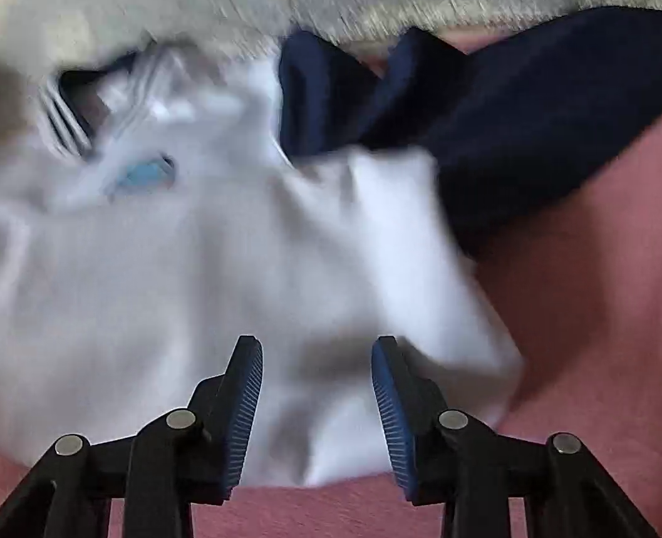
Camera-to-point (281,301) range?

5.7 inches

What's the distance from my viewpoint to point (114,451)?

2.8 inches

Please tell me the depth of point (41,345) as seen from the camera.

5.7 inches

What distance separates point (409,198) from the camera?

5.7 inches

Which object lies further away from the lens, point (443,242) or point (555,186)?

point (555,186)

